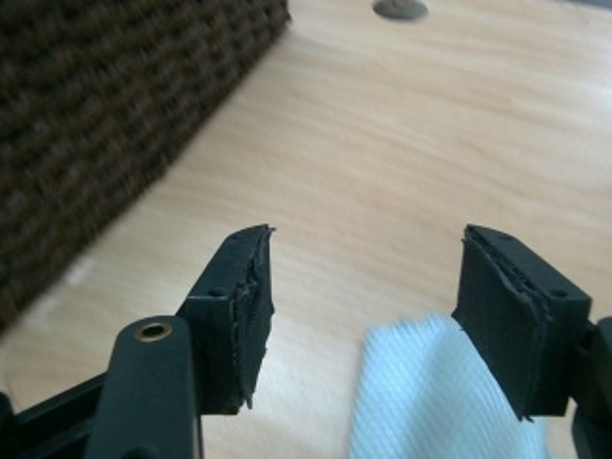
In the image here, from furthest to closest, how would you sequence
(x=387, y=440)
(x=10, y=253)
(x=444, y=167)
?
(x=444, y=167), (x=10, y=253), (x=387, y=440)

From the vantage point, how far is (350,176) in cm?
24.2

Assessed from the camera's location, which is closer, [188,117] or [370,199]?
[370,199]

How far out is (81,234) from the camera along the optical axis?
0.689 feet

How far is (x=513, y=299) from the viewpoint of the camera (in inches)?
2.94

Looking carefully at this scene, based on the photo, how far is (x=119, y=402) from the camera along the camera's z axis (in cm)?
5.4

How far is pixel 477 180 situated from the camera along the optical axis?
0.238 metres

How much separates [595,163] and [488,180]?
0.073 meters

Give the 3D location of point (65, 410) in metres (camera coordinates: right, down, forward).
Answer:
(-0.035, 0.027, 0.063)

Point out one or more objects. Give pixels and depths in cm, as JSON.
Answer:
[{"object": "white textured cloth", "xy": [427, 393], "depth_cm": 16.2}]

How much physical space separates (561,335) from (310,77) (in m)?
0.273

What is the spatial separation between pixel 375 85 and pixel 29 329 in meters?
0.252

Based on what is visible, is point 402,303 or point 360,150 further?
point 360,150

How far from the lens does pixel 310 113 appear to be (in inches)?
10.94

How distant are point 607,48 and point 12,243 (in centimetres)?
42.5

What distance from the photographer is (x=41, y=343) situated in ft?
0.609

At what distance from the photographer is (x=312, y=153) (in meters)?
0.254

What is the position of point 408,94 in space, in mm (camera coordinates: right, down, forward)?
(73, -95, 289)
